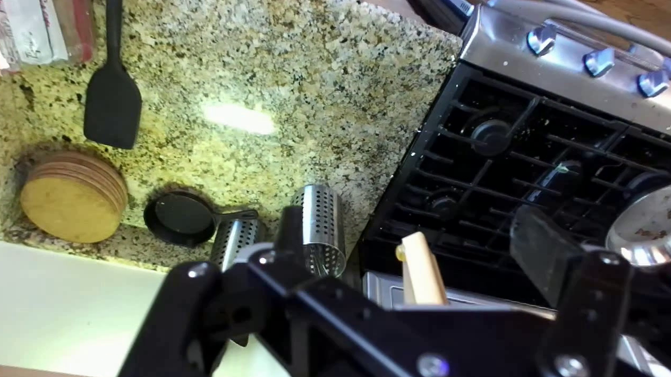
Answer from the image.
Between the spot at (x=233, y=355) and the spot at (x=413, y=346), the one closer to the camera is the spot at (x=413, y=346).
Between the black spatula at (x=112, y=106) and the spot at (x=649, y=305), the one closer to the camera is the spot at (x=649, y=305).
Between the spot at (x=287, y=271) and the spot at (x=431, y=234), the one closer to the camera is the spot at (x=287, y=271).
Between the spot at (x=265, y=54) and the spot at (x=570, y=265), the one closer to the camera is the spot at (x=570, y=265).
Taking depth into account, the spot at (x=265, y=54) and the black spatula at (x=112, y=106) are 30.9 centimetres apart.
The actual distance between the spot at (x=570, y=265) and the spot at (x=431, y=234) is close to 87.3 centimetres.
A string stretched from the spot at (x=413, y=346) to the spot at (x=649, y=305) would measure 8.5 centimetres.
